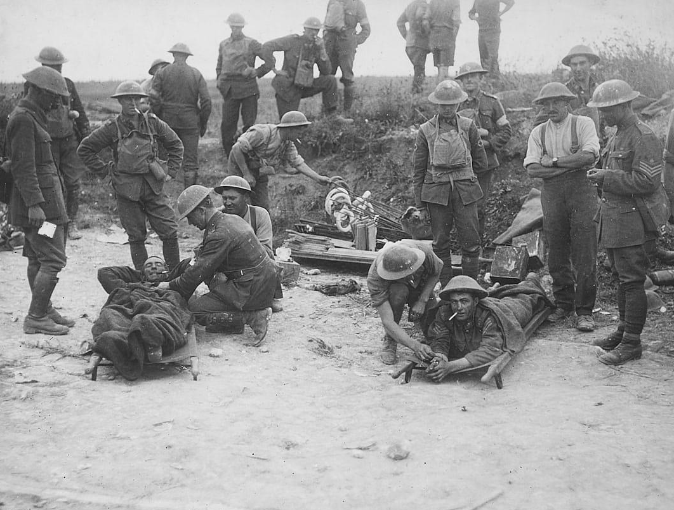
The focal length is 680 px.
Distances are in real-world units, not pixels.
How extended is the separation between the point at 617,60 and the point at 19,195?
956 centimetres

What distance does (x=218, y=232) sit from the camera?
19.5 feet

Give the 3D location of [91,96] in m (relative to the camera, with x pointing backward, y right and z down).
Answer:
(-14.60, -5.30, -3.42)

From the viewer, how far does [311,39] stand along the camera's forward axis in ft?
36.3

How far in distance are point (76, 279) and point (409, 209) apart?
161 inches

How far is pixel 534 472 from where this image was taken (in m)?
3.63

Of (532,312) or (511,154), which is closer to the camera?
(532,312)

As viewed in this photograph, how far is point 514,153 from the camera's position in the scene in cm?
1008

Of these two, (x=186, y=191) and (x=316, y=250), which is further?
(x=316, y=250)

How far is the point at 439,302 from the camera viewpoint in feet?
18.4

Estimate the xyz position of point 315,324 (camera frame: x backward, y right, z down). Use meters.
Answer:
(-6.81, -0.21, 0.70)

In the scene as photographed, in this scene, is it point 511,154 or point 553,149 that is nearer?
point 553,149

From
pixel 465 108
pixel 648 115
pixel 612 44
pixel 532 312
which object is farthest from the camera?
pixel 612 44

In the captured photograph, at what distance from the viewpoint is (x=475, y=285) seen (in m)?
5.47

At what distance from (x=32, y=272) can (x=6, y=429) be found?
2.22m

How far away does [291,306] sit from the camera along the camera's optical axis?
24.1 ft

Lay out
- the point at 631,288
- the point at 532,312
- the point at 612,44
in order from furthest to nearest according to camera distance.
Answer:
the point at 612,44
the point at 532,312
the point at 631,288

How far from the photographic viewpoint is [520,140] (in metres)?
10.2

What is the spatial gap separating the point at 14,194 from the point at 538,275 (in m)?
5.44

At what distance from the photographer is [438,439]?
4.11 meters

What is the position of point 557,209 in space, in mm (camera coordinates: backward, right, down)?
(-6314, 2060, -421)

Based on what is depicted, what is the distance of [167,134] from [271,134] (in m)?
1.35

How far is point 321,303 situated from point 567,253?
2651 millimetres
